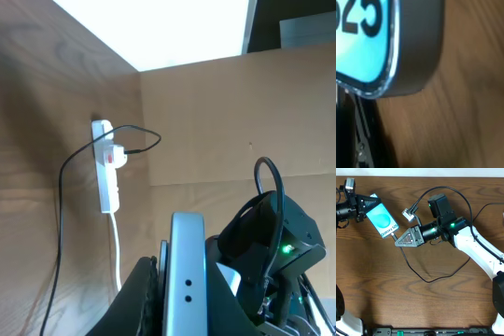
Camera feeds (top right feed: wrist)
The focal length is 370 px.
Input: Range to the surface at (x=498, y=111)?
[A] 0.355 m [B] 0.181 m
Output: [A] 0.355 m
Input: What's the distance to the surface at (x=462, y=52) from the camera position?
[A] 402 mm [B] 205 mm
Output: [A] 402 mm
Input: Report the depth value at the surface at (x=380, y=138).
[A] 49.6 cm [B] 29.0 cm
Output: [A] 49.6 cm
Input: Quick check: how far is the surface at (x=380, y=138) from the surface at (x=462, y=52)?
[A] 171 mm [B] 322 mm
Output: [A] 171 mm
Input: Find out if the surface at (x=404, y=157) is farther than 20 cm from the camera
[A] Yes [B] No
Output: [A] Yes
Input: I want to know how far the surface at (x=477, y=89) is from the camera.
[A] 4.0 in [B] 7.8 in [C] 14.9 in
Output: [C] 14.9 in
